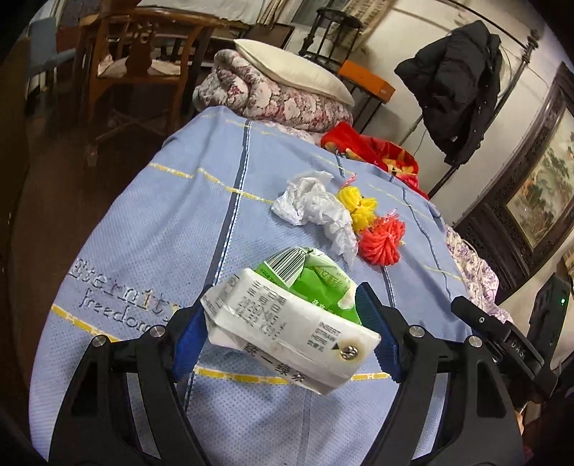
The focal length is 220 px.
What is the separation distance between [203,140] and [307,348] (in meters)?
0.252

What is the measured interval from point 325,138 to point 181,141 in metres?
0.866

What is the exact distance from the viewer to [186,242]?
0.492 ft

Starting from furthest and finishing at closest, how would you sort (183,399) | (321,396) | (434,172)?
(434,172), (321,396), (183,399)

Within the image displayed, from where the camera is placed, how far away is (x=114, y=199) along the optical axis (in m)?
0.666

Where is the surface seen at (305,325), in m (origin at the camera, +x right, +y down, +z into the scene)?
(0.006, 0.034, 0.074)

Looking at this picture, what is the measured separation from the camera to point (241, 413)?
0.296 ft

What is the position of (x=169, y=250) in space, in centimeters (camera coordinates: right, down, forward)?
(-8.3, 1.4, 14.0)

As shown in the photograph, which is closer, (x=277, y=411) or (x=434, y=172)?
(x=277, y=411)

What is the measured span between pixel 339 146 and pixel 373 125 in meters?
0.906

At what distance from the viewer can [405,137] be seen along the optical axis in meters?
1.156

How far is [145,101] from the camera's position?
3.884ft

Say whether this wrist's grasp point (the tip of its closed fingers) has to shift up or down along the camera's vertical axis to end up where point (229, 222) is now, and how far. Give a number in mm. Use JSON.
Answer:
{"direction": "up", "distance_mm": 41}

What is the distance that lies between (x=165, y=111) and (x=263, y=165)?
119.2 cm

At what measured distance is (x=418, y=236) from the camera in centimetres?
31.5

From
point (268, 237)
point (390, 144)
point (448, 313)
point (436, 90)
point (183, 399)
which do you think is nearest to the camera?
point (183, 399)

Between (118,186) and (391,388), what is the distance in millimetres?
1016

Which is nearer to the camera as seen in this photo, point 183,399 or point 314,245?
point 183,399

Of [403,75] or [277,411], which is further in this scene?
[403,75]

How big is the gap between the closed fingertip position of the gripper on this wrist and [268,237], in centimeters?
6.5

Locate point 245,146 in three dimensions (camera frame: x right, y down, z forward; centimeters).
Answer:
(-5.4, -10.7, 26.8)

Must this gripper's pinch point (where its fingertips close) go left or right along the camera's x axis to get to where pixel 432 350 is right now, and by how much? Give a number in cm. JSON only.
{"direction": "right", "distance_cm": 5.2}

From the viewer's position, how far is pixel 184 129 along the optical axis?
0.813 feet

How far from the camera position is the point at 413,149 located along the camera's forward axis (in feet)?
4.011

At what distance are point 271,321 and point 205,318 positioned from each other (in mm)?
34

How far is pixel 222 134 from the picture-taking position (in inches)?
10.47

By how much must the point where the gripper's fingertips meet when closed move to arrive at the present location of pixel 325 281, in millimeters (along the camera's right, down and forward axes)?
(26, 0, 13)
